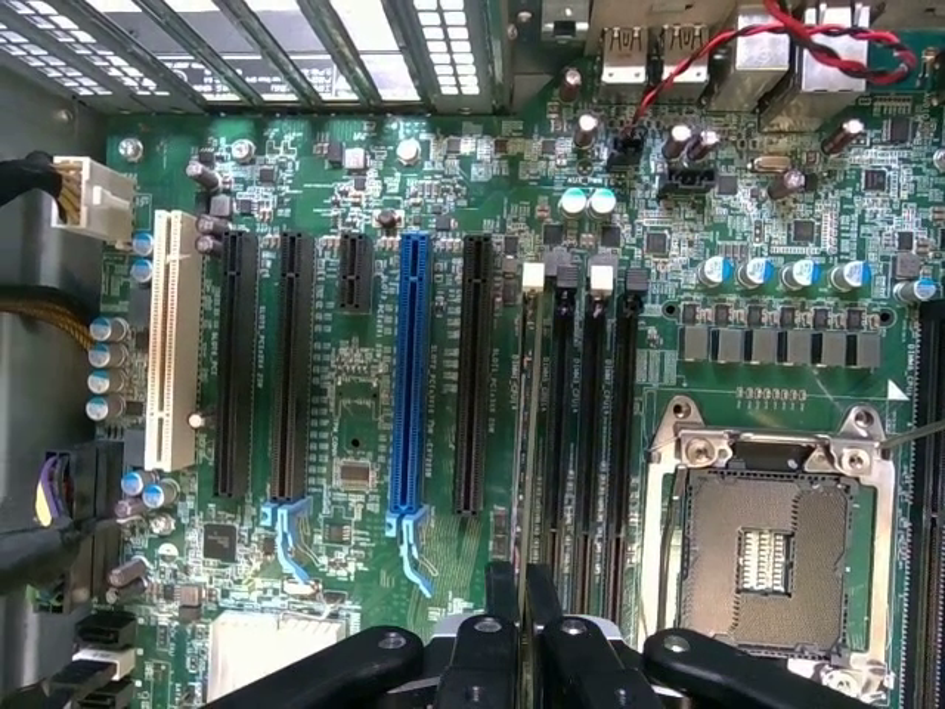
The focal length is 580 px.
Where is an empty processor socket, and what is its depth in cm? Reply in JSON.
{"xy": [768, 547], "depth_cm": 18.5}
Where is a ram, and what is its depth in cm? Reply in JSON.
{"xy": [524, 442], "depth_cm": 19.2}
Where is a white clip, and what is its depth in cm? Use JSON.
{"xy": [533, 273], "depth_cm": 17.5}
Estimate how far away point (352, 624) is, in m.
0.20
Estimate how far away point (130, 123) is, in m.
0.21
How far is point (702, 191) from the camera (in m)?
0.18
